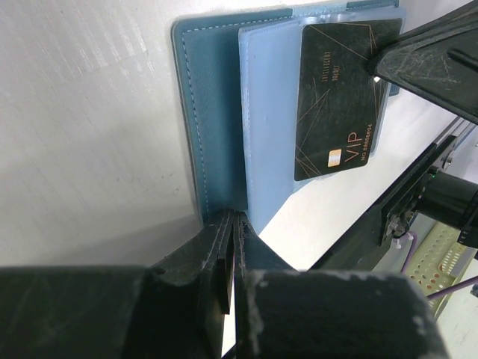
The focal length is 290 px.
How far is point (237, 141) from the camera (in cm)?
13.5
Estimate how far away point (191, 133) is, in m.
0.119
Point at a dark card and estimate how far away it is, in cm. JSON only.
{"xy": [340, 99], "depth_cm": 16.3}
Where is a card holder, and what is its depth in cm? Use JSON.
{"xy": [205, 41], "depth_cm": 10.6}
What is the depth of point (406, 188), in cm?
35.4
